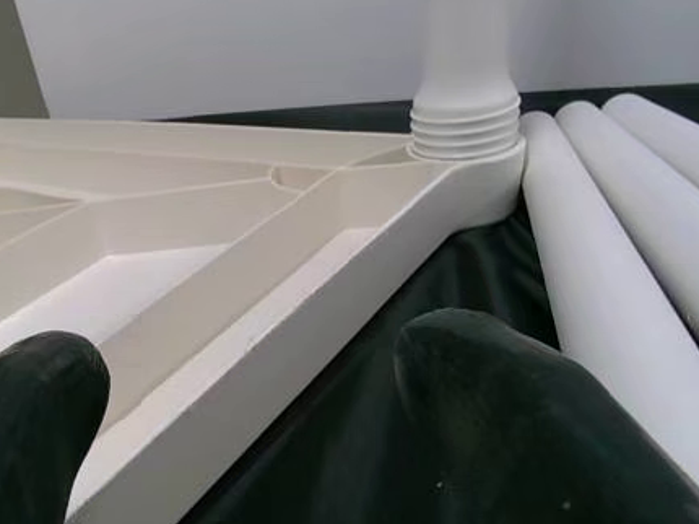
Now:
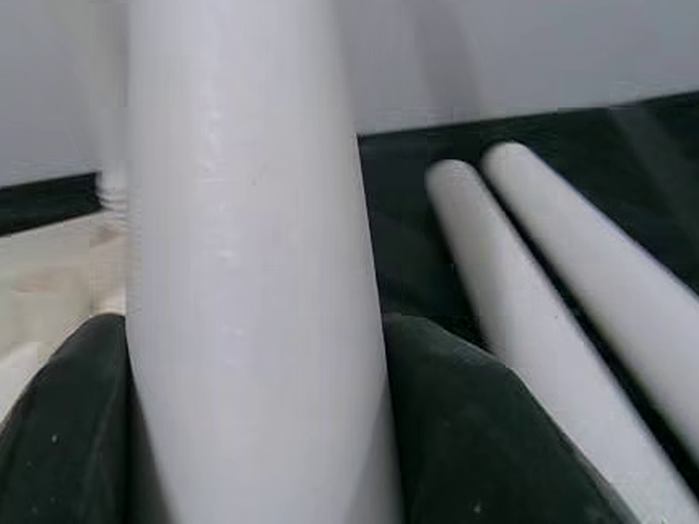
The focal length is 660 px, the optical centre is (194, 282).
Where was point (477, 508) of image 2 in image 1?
on the gripper
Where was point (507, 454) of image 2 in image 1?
on the gripper
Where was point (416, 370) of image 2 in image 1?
on the gripper
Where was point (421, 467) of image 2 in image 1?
on the gripper
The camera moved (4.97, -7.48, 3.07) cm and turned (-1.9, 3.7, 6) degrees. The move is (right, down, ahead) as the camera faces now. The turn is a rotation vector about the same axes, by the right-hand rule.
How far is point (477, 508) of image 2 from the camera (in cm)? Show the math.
Match in image 1: it moves with the camera, so can't triangulate
Estimated depth: about 6.1 cm
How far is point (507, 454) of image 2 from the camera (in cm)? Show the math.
Match in image 1: it moves with the camera, so can't triangulate
Estimated depth: about 6.0 cm
